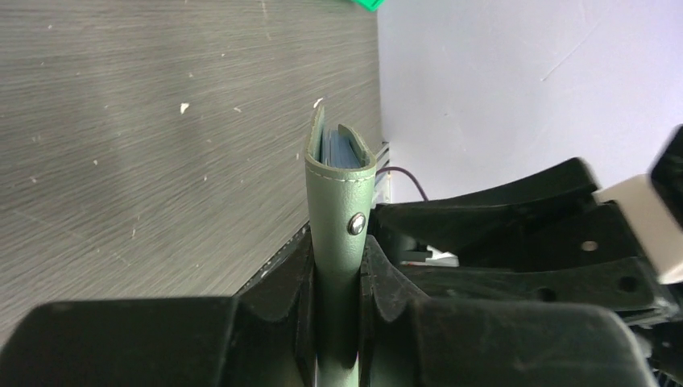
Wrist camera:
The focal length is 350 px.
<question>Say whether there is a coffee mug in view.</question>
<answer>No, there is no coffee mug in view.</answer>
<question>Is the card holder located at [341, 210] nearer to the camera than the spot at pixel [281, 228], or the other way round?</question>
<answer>card holder located at [341, 210]</answer>
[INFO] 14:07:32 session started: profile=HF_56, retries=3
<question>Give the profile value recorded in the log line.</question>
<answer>HF_56</answer>
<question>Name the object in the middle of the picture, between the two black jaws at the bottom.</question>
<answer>A green wallet or card holder</answer>
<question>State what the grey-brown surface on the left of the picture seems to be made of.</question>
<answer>It seems to be made of wood or a wood-look laminate.</answer>
